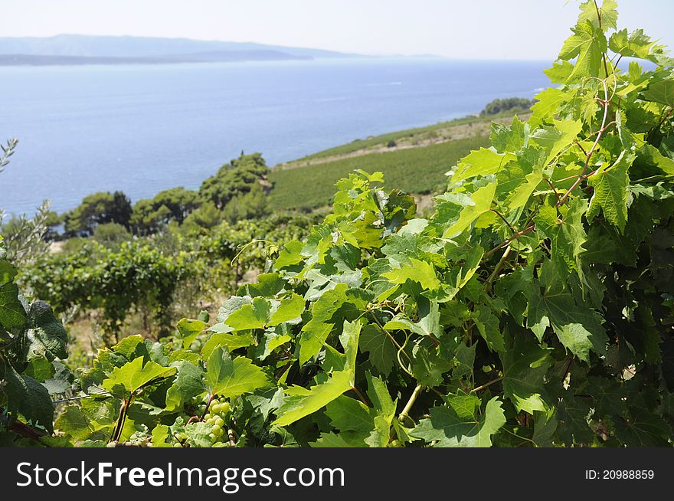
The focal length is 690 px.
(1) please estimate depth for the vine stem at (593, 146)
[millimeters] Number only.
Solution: 1122
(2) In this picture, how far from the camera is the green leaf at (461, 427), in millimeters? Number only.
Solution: 1044
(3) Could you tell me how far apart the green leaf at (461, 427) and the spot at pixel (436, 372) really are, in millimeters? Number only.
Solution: 96
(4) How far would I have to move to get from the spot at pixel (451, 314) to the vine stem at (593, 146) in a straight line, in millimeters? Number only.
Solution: 357
